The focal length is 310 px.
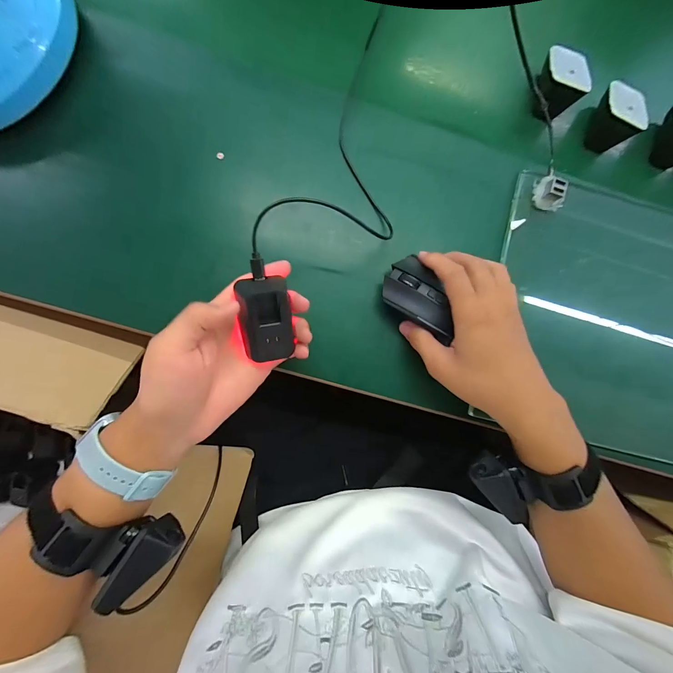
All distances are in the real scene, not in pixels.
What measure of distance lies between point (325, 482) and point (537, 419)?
0.27 m

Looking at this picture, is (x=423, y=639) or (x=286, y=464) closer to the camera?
(x=423, y=639)

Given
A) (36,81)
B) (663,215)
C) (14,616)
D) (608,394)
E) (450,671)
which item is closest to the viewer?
(450,671)

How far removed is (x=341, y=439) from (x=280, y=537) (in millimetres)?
142

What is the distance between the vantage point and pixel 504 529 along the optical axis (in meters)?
0.36

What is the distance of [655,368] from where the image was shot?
441 millimetres

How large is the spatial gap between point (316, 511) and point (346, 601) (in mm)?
93

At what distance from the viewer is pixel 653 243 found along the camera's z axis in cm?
46.3

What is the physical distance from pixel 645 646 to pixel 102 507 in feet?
1.30

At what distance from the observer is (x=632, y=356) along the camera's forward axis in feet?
1.58

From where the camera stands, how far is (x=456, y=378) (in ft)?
0.91

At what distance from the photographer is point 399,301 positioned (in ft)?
1.03

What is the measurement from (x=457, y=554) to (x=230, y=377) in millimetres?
285

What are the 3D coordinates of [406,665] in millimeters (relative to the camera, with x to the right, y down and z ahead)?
(49, 228, 218)

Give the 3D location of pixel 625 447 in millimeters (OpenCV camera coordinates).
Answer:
(442, 170, 481)

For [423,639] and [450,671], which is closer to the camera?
[450,671]

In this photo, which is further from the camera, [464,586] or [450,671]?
[464,586]

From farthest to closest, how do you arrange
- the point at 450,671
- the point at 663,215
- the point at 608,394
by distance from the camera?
the point at 608,394 → the point at 663,215 → the point at 450,671

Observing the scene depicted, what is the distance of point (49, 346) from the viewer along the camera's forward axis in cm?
33.0

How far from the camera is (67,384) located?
337 mm

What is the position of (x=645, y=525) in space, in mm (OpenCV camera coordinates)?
(414, 254, 421)

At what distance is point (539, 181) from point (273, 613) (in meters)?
0.49

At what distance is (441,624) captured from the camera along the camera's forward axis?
0.800 feet
